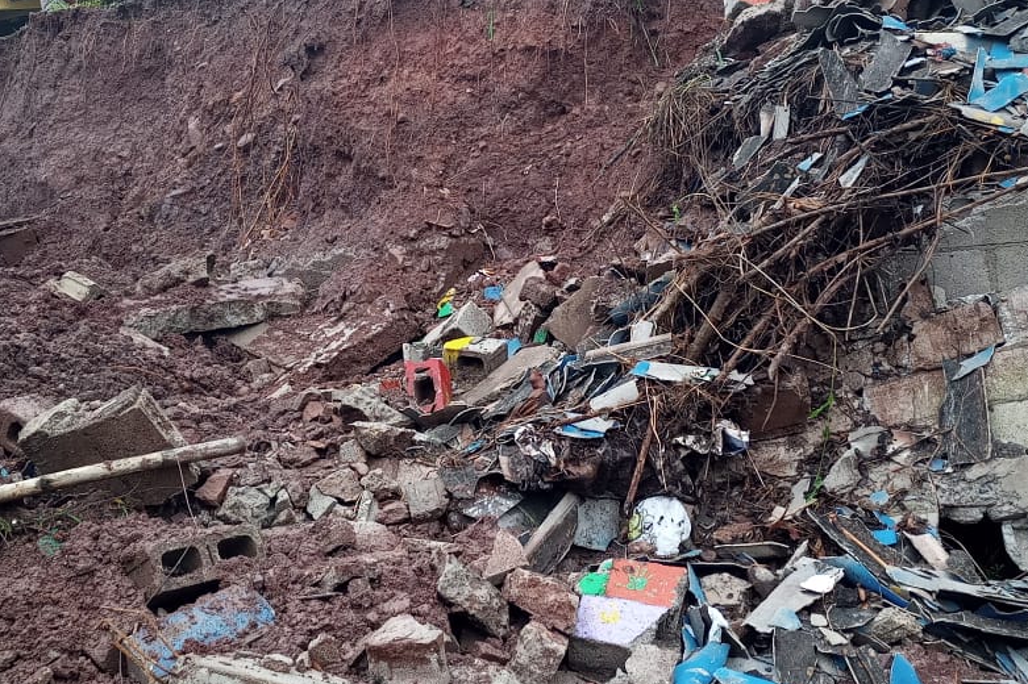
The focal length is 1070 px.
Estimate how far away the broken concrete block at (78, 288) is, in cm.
724.6
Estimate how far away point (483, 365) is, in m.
5.859
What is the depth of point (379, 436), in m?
4.992
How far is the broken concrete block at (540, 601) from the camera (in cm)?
394.9
